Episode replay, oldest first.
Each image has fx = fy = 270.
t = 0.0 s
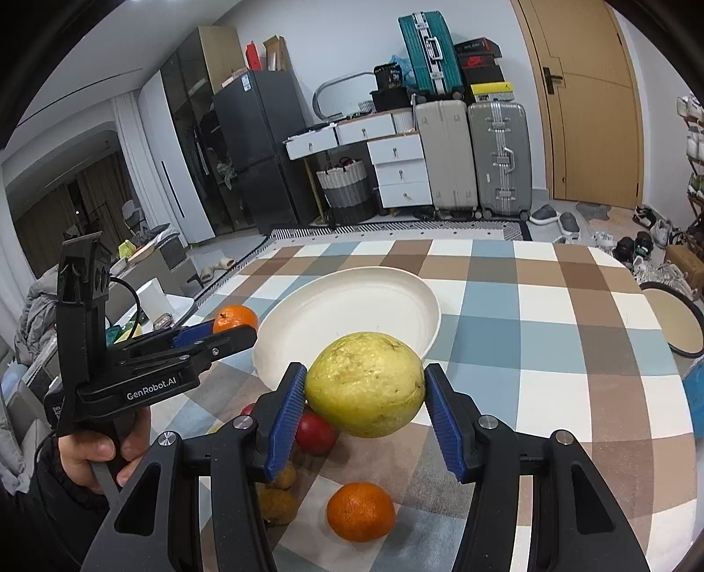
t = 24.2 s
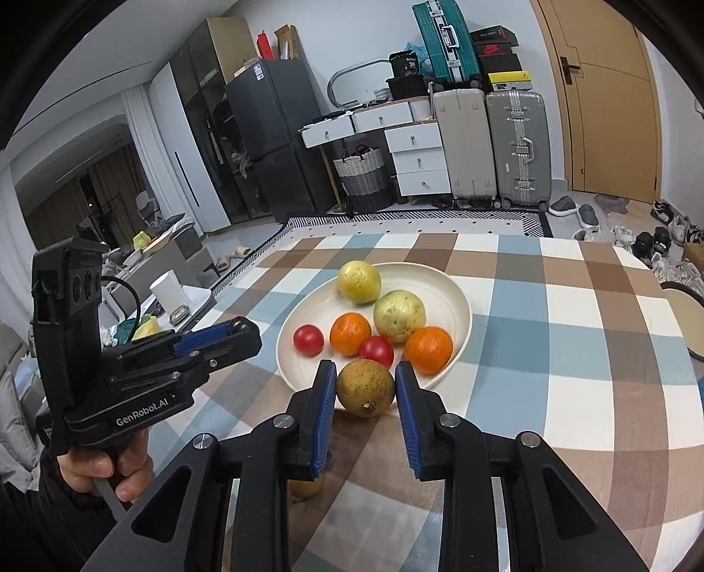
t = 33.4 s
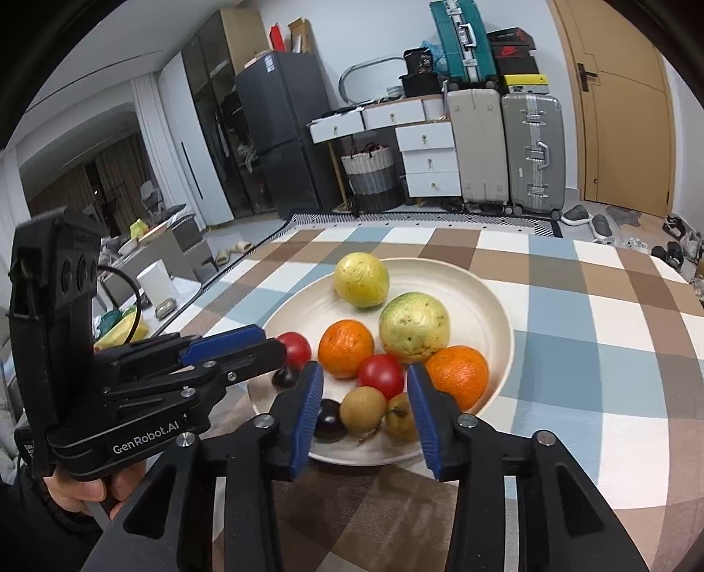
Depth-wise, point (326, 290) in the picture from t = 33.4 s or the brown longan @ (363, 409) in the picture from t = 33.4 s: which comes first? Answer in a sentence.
The nearer one is the brown longan @ (363, 409) in the picture from t = 33.4 s.
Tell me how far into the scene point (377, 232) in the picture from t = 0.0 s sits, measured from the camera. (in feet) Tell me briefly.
6 feet.
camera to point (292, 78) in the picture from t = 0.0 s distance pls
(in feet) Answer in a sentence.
It's roughly 5 feet from the lens.
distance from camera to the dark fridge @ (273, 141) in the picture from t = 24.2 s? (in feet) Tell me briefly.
6 feet.
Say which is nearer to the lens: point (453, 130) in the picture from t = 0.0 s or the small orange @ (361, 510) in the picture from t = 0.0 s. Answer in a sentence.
The small orange @ (361, 510) in the picture from t = 0.0 s is closer to the camera.
